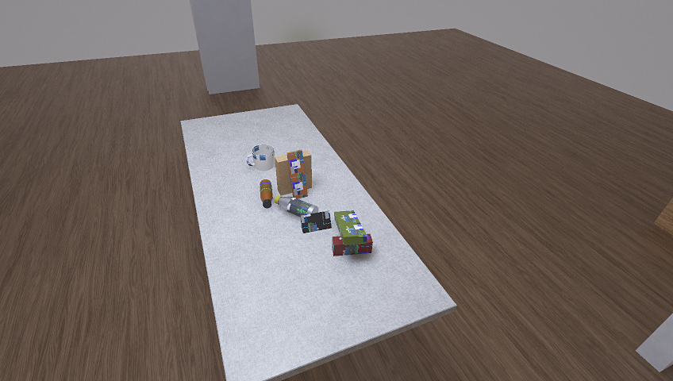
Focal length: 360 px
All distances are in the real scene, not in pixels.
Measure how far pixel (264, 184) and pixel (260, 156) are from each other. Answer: 5.9 inches
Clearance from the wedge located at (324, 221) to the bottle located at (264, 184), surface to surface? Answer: 5.5 inches
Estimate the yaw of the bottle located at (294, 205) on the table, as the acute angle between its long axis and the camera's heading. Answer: 62 deg
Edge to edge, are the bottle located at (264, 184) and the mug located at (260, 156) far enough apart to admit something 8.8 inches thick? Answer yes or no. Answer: No
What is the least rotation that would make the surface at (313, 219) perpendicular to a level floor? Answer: 30 deg
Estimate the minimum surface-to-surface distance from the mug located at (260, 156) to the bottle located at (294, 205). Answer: 8.3 inches
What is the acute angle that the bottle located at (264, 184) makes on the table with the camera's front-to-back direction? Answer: 13 deg
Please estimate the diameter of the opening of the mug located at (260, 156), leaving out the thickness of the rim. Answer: 3.3 inches
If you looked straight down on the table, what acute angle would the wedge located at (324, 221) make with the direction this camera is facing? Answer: 72 deg
